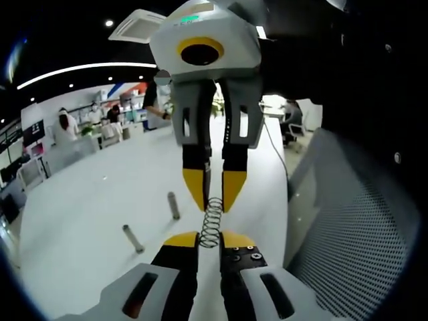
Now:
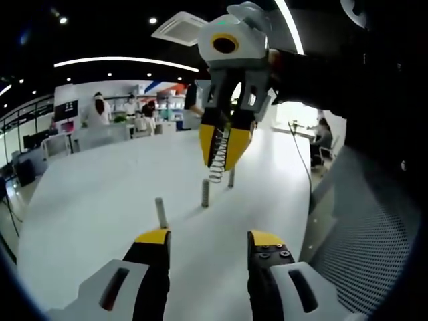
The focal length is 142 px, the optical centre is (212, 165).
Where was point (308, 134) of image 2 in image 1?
[277, 113]
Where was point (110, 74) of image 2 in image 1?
[71, 85]
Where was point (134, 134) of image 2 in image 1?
[102, 143]
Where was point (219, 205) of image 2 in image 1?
[190, 215]
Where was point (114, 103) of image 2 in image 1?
[79, 115]
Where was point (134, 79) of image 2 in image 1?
[95, 86]
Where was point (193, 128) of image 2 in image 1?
[159, 127]
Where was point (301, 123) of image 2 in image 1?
[268, 103]
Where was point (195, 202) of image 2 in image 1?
[166, 215]
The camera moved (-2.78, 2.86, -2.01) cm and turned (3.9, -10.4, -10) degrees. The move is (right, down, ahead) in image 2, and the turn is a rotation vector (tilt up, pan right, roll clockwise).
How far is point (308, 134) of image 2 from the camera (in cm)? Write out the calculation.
Same point in image 1: (277, 113)
Lens distortion: too large to triangulate
Depth by eye ≈ 304.5 cm
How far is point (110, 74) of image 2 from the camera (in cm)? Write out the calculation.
Same point in image 1: (71, 85)
Lens distortion: too large to triangulate
Depth by eye ≈ 301.6 cm
